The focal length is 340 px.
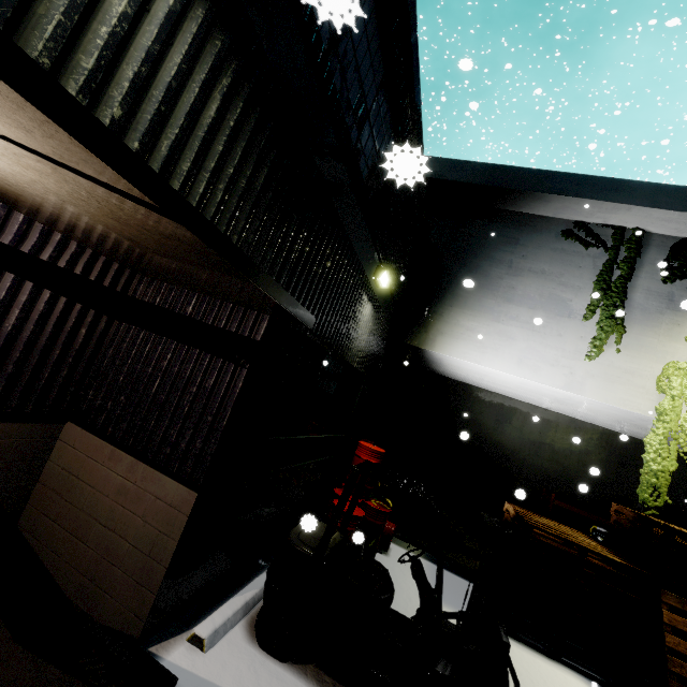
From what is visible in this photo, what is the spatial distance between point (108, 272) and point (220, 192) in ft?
7.62

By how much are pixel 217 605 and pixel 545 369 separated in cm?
908

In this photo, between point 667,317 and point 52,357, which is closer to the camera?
point 52,357

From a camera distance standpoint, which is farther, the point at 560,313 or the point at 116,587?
the point at 560,313

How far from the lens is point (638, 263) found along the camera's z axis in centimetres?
939

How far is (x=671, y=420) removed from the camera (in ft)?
27.2

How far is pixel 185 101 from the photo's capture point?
81.6 inches

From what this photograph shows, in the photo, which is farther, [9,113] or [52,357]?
[52,357]

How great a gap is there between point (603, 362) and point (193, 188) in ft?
34.3

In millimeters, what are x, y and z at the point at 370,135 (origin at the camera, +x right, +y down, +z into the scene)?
(393, -2981, 4930)

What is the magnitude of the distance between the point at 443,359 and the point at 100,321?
29.8 ft

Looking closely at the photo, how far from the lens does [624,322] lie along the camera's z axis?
9.09m

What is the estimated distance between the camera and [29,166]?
170 cm

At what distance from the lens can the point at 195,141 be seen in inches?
87.4

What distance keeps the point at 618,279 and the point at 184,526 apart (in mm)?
11379

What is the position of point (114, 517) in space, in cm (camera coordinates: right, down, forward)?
(-238, 181, 356)

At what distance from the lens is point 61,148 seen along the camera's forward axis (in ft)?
4.37

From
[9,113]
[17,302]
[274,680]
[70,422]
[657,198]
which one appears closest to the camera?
[9,113]

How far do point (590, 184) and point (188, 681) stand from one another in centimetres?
1252

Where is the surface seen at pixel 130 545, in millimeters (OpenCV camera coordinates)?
(-2135, 2027, 3441)

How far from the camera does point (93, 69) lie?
1.62 m

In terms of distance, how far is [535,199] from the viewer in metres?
9.84

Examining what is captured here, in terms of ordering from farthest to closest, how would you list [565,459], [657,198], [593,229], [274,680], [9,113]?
[565,459]
[593,229]
[657,198]
[274,680]
[9,113]
